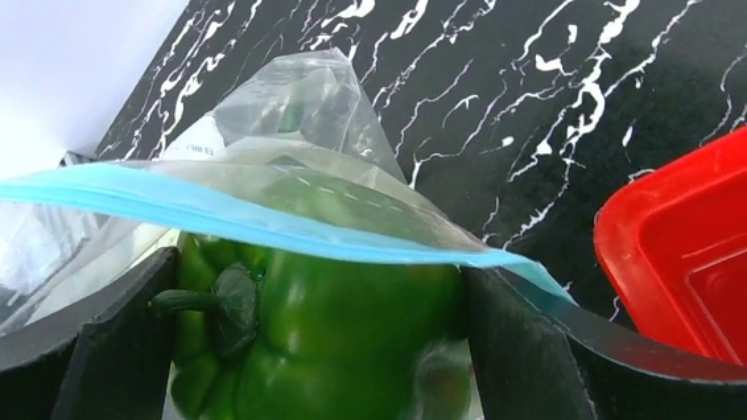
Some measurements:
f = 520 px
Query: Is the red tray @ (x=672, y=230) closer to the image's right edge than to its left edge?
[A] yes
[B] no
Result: A
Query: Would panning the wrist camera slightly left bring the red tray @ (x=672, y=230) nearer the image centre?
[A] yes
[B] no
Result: B
